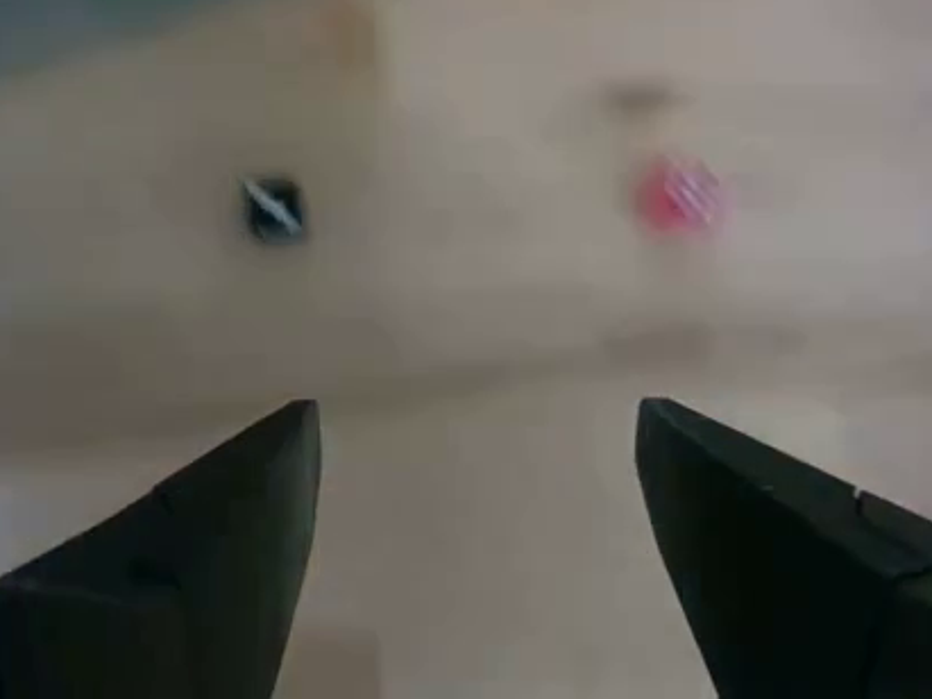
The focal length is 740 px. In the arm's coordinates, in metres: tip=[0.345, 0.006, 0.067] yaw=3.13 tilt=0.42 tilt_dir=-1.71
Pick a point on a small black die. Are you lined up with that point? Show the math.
Small black die: pixel (270, 191)
Where the gripper would land: (439, 393)
Error right in the picture ≈ -0.045 m
Error up in the picture ≈ 0.053 m
Picture right, in the arm's axes = (cos(yaw), sin(yaw)) = (cos(3.13), sin(3.13)) = (-1.000, 0.012)
Picture up, in the arm's axes = (-sin(yaw), cos(yaw)) = (-0.012, -1.000)
Move = error right · picture right + error up · picture up = -0.045 · (-1.000, 0.012) + 0.053 · (-0.012, -1.000) = (0.044, -0.054) m
Target = tip + move = (0.345, 0.006) + (0.044, -0.054) = (0.389, -0.048) m
Length of the move = √(0.044² + (-0.054)²) = 0.070 m
Lined up (within 0.02 m)? 0.070 ≥ 0.02, so no
